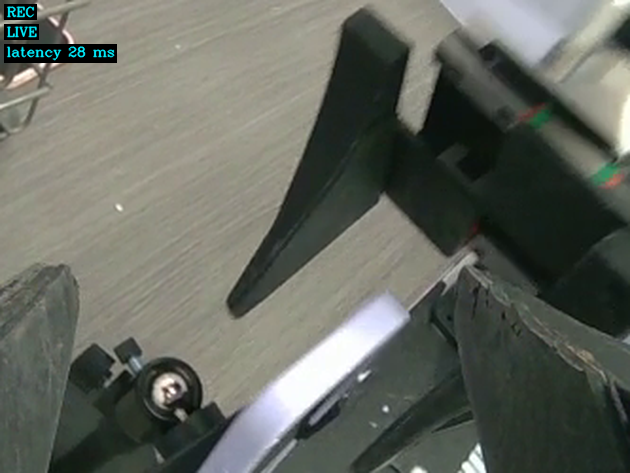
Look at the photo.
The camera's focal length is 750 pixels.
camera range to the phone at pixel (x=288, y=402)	20.3 centimetres
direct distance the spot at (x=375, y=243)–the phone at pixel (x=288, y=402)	42.1 centimetres
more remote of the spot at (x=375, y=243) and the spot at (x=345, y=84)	the spot at (x=375, y=243)
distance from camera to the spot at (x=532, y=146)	20.5 centimetres
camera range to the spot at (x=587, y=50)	15.7 centimetres
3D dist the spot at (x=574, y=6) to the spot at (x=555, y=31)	0.6 centimetres
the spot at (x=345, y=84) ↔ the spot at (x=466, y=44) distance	3.8 centimetres
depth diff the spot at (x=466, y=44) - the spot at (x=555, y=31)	6.4 centimetres
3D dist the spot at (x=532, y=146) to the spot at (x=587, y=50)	5.0 centimetres
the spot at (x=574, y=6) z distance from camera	15.2 centimetres
